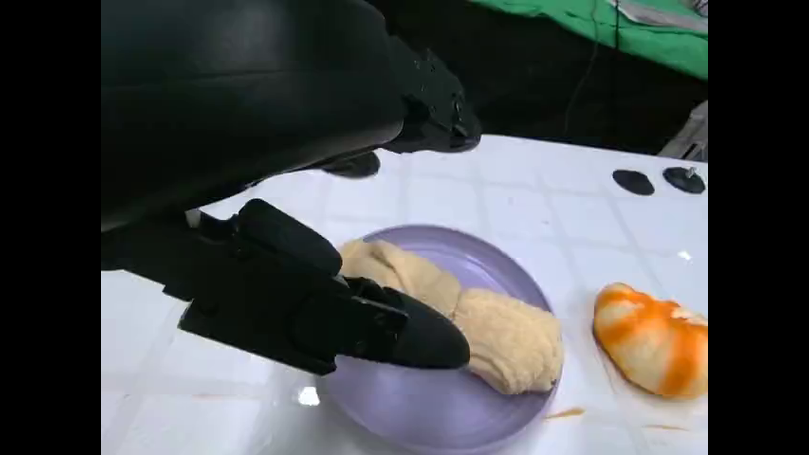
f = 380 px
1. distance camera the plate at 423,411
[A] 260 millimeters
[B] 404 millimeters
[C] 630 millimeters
A
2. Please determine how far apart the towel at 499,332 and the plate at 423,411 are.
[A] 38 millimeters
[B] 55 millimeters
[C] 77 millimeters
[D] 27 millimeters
C
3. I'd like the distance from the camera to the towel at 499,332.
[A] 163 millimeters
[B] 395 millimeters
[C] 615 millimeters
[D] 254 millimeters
D
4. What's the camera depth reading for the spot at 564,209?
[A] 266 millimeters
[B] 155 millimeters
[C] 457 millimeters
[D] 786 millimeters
C
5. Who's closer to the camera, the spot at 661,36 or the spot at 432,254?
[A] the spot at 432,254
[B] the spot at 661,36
A
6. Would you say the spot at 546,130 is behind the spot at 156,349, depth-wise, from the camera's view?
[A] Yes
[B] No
A
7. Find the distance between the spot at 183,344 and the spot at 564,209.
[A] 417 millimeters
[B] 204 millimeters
A
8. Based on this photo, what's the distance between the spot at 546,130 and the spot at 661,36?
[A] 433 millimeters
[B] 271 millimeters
B
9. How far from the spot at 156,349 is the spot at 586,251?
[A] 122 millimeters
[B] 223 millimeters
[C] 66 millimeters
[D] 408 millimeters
D
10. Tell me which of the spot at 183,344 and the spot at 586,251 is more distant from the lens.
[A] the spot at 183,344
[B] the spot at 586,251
B
